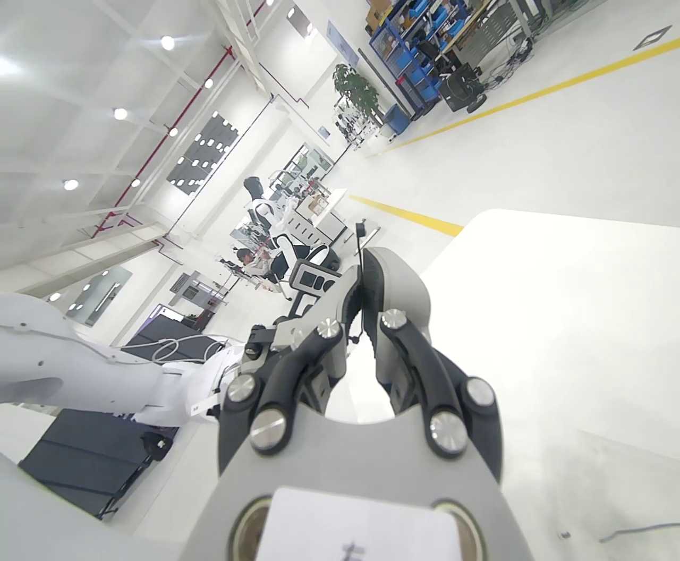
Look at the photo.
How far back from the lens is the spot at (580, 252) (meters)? 0.40
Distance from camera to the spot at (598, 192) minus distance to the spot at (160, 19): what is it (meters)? -4.02
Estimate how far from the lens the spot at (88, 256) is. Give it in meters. 6.18
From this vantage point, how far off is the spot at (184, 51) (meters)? 5.93
